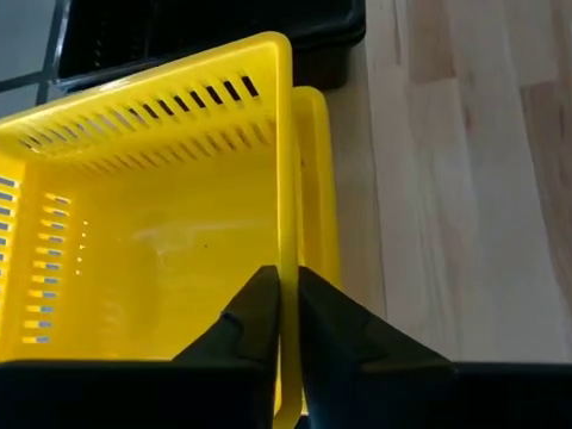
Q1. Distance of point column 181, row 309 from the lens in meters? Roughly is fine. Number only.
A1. 0.18

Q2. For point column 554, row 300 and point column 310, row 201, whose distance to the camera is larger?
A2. point column 554, row 300

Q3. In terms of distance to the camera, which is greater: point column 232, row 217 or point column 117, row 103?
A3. point column 232, row 217

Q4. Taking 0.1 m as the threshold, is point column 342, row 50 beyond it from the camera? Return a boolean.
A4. true

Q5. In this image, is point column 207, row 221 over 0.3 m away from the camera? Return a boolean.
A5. false

